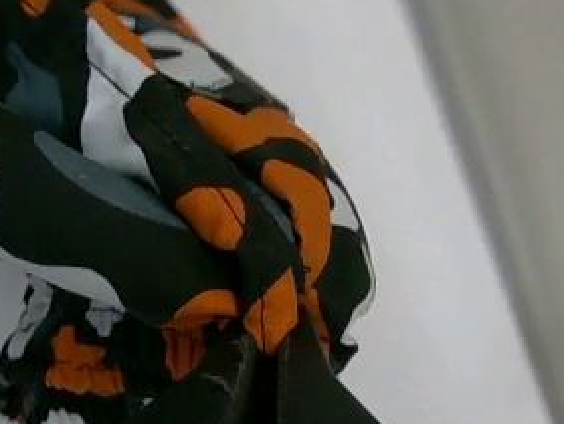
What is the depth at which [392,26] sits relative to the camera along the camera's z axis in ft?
1.62

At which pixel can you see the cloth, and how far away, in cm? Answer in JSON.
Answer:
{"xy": [10, 48], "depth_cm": 17.8}

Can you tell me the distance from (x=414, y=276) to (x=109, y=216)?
38.2 cm

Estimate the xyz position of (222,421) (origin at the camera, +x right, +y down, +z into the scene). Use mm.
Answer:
(-7, 24, 88)

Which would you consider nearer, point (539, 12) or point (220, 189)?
point (220, 189)

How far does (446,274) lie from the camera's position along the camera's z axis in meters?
0.53

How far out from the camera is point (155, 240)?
14.5 centimetres

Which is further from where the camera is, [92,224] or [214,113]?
[214,113]

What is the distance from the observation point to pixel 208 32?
0.42m

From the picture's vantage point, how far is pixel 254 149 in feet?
0.54

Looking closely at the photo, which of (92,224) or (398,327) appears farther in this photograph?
(398,327)

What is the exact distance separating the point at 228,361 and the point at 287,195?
55 mm

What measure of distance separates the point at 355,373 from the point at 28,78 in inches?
13.57

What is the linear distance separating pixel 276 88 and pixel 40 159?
302mm

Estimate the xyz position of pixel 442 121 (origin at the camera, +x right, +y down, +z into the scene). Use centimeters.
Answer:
(10.8, -6.1, 52.2)

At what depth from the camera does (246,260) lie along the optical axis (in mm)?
141

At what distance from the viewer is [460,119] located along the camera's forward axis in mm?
533

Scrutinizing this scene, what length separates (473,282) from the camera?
0.54 meters
